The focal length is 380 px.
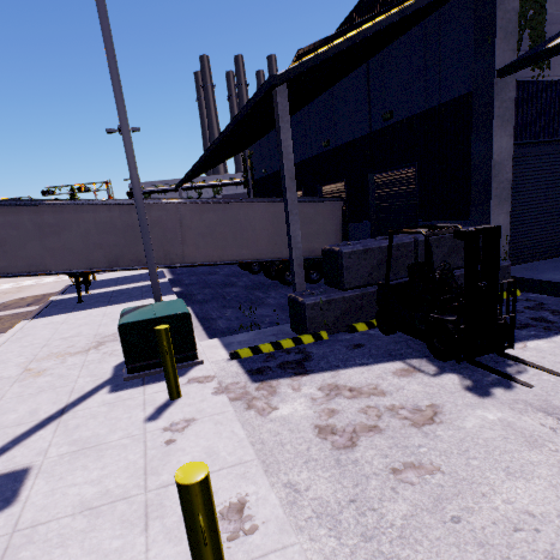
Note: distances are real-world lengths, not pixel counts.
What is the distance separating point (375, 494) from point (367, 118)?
49.8ft

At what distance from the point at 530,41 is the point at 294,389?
1107cm

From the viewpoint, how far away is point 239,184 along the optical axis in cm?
7851

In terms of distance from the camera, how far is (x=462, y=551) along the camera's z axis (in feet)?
9.87

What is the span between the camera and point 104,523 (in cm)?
345

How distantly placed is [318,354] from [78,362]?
5.21m

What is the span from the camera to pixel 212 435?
4775 millimetres

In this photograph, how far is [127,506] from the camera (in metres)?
3.65

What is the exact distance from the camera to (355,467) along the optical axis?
4141mm

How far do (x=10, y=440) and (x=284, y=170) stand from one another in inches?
286

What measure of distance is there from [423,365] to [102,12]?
8740 mm

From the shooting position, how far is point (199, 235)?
54.2 feet

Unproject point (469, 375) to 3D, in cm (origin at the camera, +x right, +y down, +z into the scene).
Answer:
(296, 153, 602)

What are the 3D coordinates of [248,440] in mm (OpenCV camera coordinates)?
(-393, 2009, 4593)

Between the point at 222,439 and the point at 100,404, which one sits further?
the point at 100,404

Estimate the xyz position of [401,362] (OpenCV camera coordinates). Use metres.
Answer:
(2.13, 1.50, 6.77)

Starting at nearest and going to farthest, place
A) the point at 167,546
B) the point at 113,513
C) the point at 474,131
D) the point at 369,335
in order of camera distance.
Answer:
the point at 167,546 < the point at 113,513 < the point at 369,335 < the point at 474,131

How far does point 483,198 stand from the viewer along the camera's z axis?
36.3 ft

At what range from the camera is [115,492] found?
3.87 metres

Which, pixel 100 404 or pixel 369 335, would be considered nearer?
pixel 100 404

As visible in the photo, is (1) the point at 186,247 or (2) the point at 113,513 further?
(1) the point at 186,247

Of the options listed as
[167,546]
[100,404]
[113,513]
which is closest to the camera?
[167,546]

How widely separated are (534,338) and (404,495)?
5092 mm
